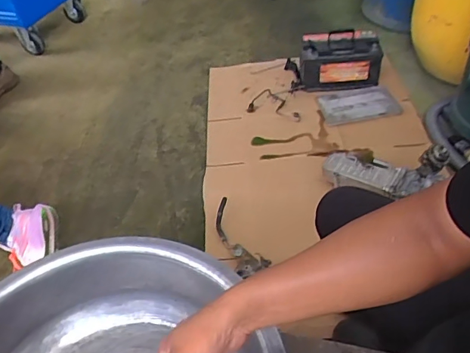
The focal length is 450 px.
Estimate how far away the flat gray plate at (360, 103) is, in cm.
172.2
